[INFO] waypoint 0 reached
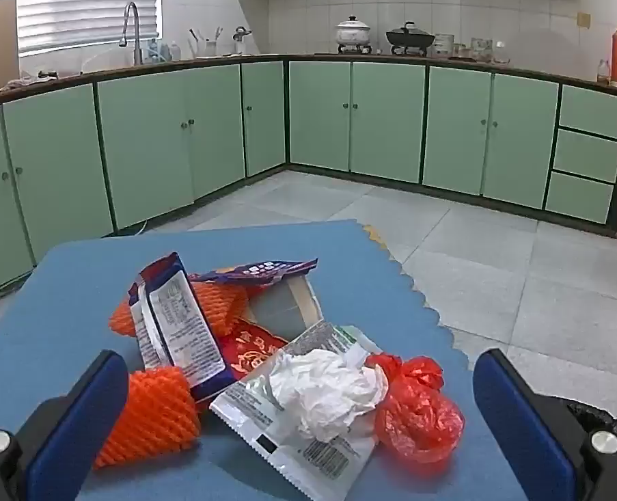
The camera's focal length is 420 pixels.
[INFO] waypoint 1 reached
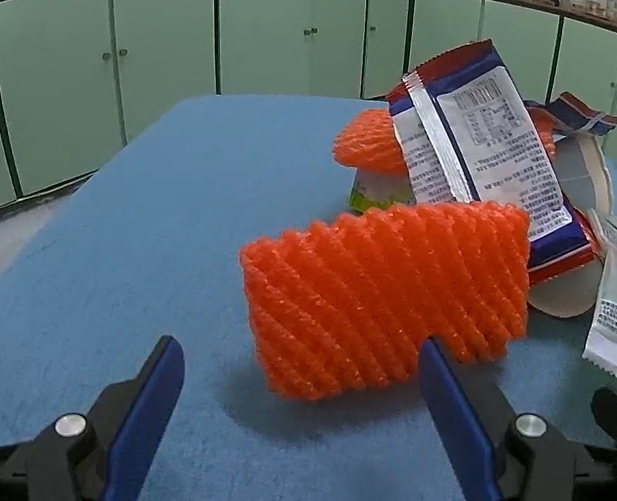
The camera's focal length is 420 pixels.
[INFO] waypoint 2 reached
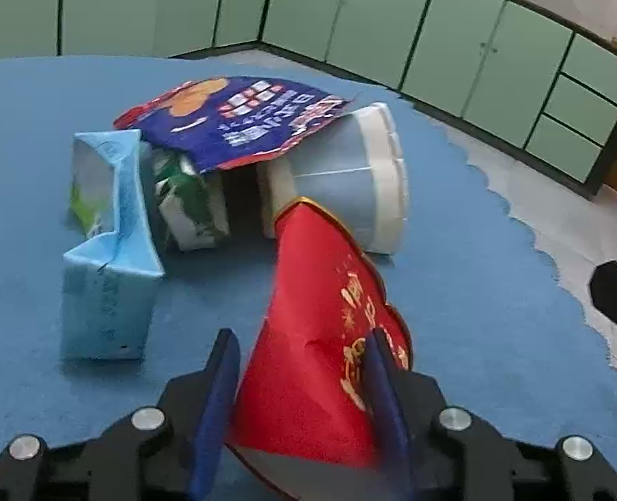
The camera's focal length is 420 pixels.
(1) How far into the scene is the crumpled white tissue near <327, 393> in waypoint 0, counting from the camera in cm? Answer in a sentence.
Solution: It's about 27.8 centimetres away.
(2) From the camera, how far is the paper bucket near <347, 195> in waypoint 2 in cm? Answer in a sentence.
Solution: I'd estimate 21.1 centimetres.
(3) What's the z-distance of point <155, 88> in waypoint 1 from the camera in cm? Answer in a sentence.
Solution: It's about 140.7 centimetres away.
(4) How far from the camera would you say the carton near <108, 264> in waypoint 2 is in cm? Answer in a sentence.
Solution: It's roughly 12.7 centimetres from the lens.
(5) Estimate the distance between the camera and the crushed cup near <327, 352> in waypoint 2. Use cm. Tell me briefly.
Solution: Somewhere near 10.1 centimetres.
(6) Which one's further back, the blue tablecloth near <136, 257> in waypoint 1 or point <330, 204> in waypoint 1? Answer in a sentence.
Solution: Point <330, 204> in waypoint 1 lies farther out.
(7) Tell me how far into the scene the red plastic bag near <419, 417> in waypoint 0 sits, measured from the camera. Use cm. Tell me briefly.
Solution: 29.2 centimetres, roughly.
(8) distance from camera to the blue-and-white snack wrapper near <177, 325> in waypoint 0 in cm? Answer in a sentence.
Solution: I'd estimate 33.1 centimetres.
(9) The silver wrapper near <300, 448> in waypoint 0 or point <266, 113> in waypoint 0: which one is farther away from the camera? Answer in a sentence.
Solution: Point <266, 113> in waypoint 0 lies farther out.
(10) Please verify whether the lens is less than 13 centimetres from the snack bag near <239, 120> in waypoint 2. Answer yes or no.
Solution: No
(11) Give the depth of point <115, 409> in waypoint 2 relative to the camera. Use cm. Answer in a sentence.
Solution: I'd estimate 13.5 centimetres.
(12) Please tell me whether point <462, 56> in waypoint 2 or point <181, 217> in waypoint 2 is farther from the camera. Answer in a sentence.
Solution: That would be point <462, 56> in waypoint 2.
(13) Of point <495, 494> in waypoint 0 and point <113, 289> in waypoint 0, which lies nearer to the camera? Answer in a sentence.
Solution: It's point <495, 494> in waypoint 0.
